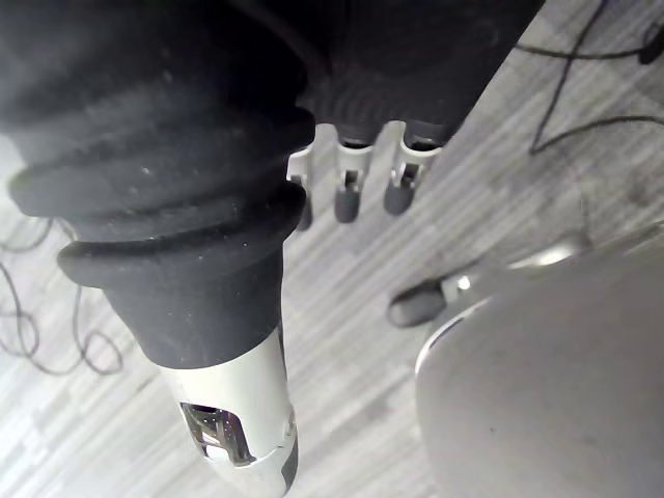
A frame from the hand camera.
How far is the point at (352, 277) from where the picture was taken in millimeters? A rough figure will do. Just the number. 574
Range to the point at (393, 350) in millimeters? A rough figure will do. Just the number. 546
Please tell me the depth of the point at (143, 476) as seen from the camera. In millimeters, please. A rough figure will do. Just the number. 687
Verify: the point at (296, 264) has smaller depth from the camera than the point at (410, 168). Return a boolean. False
